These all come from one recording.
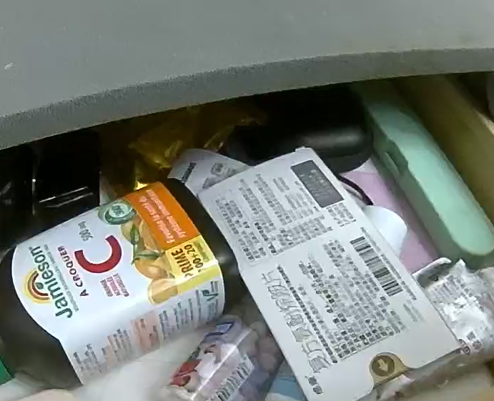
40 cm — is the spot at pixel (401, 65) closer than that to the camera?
yes
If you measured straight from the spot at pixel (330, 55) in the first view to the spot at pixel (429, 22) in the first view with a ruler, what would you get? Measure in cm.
6.4
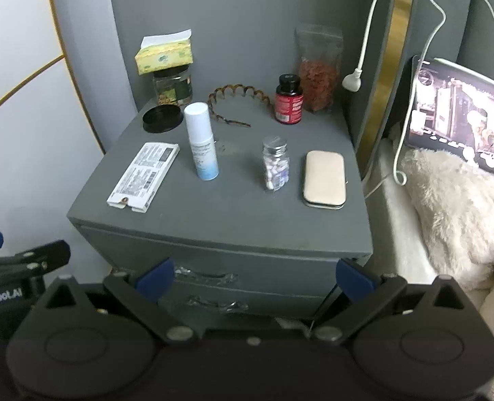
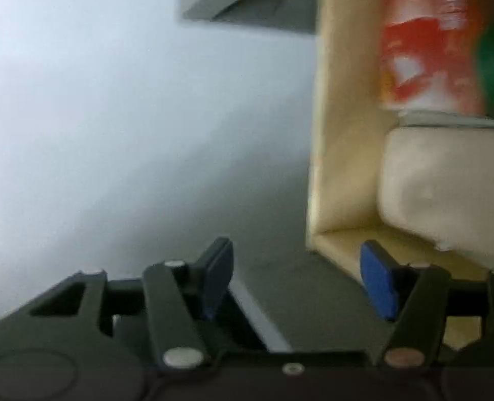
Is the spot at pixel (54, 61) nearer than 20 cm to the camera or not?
no
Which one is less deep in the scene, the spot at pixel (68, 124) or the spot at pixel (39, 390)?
spot at pixel (39, 390)
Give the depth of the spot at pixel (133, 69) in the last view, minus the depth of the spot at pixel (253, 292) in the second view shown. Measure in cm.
-6.3
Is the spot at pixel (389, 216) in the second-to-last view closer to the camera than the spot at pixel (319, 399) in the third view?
no
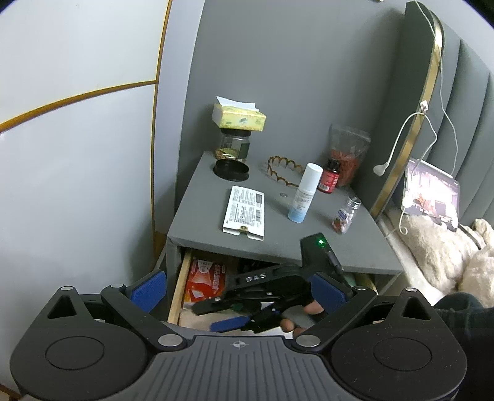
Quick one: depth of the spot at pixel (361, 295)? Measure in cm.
8.4
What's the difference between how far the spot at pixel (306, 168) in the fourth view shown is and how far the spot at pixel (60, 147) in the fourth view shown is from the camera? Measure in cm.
20.9
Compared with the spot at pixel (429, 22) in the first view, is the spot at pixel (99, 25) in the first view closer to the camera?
yes
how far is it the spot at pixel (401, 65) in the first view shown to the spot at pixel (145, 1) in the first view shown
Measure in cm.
10.3
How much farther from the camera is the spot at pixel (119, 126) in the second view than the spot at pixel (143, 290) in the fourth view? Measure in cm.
52.6
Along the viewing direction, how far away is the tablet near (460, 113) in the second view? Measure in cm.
31.5
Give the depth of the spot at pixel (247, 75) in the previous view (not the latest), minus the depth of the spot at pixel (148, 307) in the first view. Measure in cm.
23.0
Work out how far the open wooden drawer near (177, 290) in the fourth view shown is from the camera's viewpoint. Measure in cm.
39.9
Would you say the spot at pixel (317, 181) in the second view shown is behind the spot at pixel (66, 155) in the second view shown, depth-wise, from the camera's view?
no
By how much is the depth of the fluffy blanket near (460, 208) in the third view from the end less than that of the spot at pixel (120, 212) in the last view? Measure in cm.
14.8
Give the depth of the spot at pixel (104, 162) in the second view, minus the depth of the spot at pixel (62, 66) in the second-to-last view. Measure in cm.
7.0
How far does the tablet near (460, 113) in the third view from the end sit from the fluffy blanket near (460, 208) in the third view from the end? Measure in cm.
18.9
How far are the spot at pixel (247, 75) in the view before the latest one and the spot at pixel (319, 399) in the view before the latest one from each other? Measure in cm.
43.5
